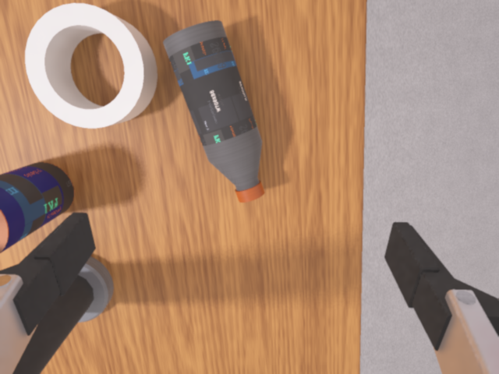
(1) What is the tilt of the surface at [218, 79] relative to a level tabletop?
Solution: 22°
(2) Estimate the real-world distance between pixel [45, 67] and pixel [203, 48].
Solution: 15 cm
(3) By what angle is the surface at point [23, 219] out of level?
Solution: 90°
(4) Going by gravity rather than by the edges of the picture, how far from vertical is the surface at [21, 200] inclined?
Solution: 0°
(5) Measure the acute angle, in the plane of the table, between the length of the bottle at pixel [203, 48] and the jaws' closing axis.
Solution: 70°
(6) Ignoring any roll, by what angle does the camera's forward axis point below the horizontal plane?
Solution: 74°
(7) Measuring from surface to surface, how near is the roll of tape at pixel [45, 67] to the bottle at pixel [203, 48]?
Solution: 2 cm
